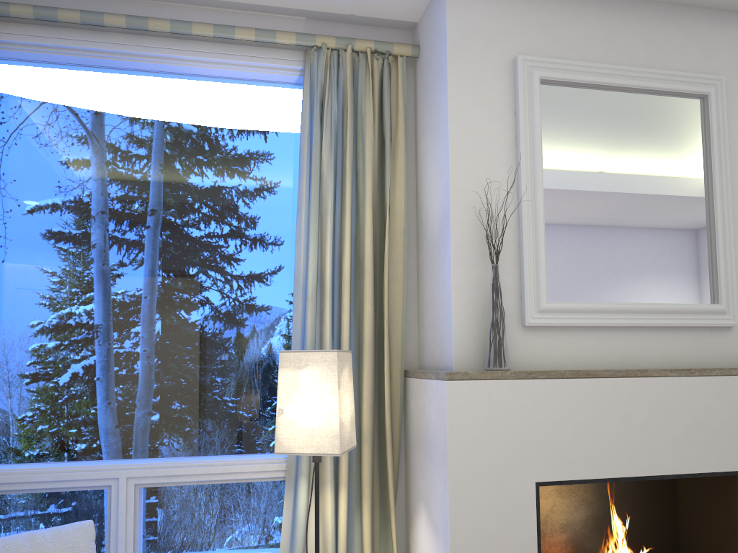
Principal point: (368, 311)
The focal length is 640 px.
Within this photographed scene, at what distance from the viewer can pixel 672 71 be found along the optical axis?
2.34m

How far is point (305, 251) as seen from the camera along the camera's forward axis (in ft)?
7.76

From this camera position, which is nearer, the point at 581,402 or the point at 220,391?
the point at 581,402

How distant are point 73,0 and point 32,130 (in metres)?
0.49

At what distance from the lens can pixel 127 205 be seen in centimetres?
236

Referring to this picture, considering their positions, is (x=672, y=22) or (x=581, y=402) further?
(x=672, y=22)

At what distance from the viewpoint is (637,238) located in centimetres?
228

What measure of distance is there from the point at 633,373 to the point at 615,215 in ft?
1.85

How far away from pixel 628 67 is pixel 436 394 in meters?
1.37

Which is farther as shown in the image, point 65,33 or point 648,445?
point 65,33

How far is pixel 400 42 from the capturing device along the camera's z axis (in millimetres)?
2563

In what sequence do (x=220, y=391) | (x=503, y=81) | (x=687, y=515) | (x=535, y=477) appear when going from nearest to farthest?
(x=535, y=477) < (x=503, y=81) < (x=220, y=391) < (x=687, y=515)

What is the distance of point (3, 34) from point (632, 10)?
2255 millimetres

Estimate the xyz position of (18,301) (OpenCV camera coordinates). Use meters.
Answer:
(-1.24, -0.03, 2.25)

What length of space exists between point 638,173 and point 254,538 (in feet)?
6.28

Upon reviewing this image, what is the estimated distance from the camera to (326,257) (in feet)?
7.66

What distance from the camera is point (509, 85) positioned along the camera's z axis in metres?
2.22

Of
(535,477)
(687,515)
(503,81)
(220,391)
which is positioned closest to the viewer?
(535,477)

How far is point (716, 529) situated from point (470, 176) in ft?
5.38

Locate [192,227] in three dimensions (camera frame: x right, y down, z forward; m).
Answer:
(-0.66, -0.32, 2.40)

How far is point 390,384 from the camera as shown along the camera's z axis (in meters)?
2.35

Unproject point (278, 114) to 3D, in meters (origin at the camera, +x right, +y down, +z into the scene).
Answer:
(-0.36, -0.77, 2.51)

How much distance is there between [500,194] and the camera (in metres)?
2.18
